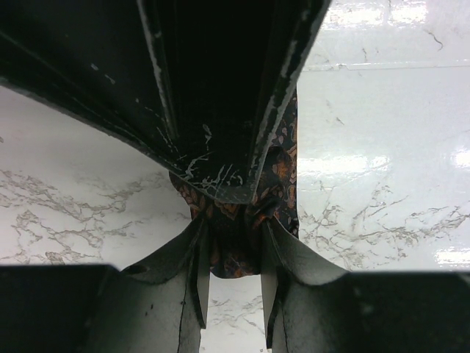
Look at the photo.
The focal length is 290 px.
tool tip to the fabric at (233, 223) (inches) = 1.2
